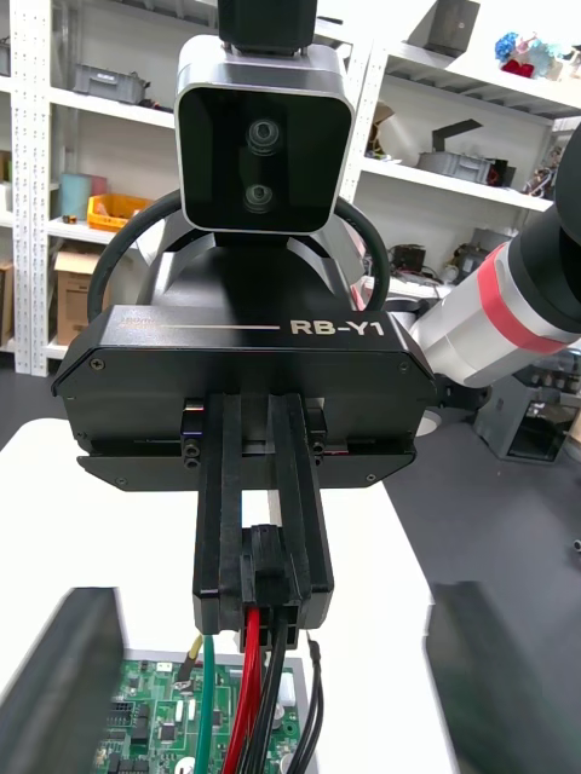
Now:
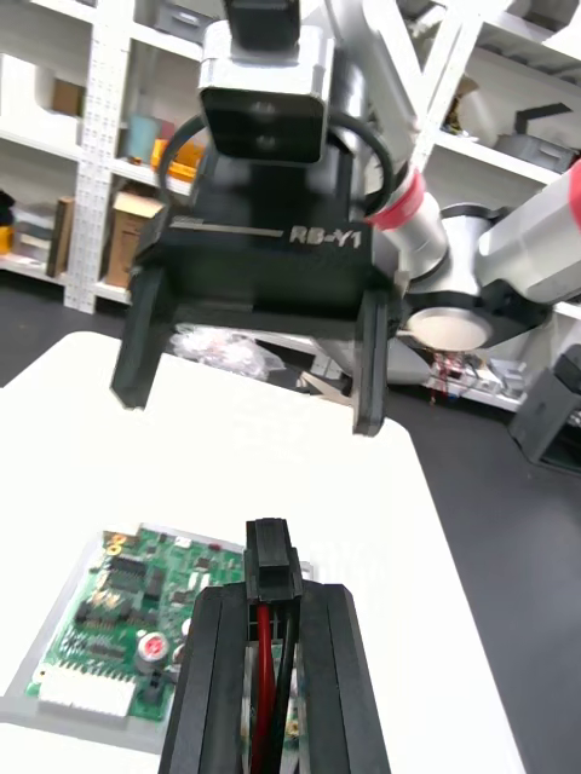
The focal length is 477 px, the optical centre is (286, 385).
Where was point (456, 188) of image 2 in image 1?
[389, 206]
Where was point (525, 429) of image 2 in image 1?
[490, 427]
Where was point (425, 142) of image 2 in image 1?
[352, 169]
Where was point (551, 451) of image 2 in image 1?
[516, 444]
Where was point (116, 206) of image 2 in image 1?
[57, 266]
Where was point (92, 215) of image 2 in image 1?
[33, 279]
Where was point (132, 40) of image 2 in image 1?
[52, 104]
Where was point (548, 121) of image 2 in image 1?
[463, 136]
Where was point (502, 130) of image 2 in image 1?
[422, 148]
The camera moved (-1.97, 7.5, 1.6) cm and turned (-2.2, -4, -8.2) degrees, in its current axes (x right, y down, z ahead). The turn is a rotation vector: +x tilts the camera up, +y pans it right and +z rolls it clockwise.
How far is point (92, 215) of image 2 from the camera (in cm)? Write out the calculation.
Match in image 1: (33, 279)
Lens distortion: small
Without the rotation = (33, 279) rotated by (2.2, 4, 8.2) degrees = (90, 231)
Shift in y = 231 − 215 = 16 px
Pixels from centre = 231 − 385 = -154 px
Depth = (focal length × move down − pixels from centre × move ahead) / shift = (477 × 7.5 − (-154) × 1.6) / 16 = (3577.5 − (-246.4)) / 16 = 3823.9 / 16 = 239.0 cm
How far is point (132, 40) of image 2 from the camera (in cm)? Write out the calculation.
Match in image 1: (52, 104)
Lens distortion: too large to triangulate
Estimated depth ≈ 207.2 cm
